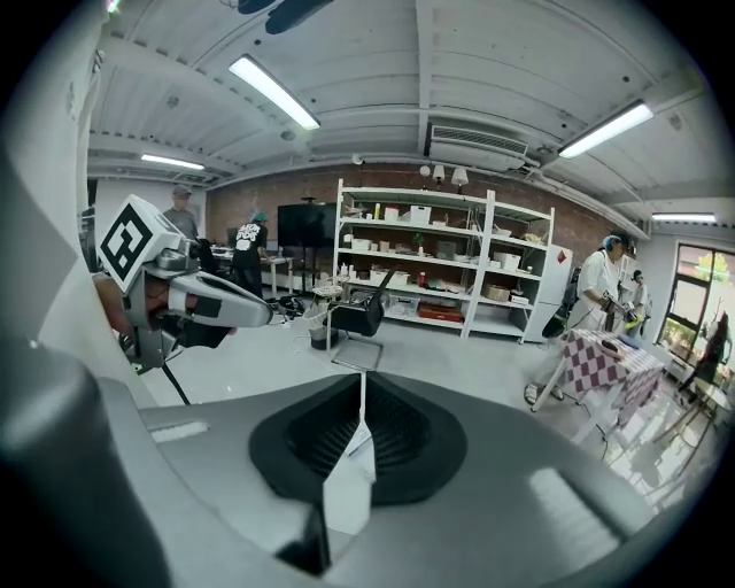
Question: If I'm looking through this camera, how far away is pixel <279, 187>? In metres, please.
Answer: 3.24

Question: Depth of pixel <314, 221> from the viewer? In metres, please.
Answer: 2.76

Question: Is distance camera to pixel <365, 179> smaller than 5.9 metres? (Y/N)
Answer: Y

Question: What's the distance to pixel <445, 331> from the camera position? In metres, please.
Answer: 2.48

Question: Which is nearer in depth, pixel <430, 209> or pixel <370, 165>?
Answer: pixel <430, 209>

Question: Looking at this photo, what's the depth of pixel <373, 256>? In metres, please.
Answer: 2.93

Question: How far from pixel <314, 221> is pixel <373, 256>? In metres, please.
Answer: 1.18

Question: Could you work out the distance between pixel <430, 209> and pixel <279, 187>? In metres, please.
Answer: 3.17

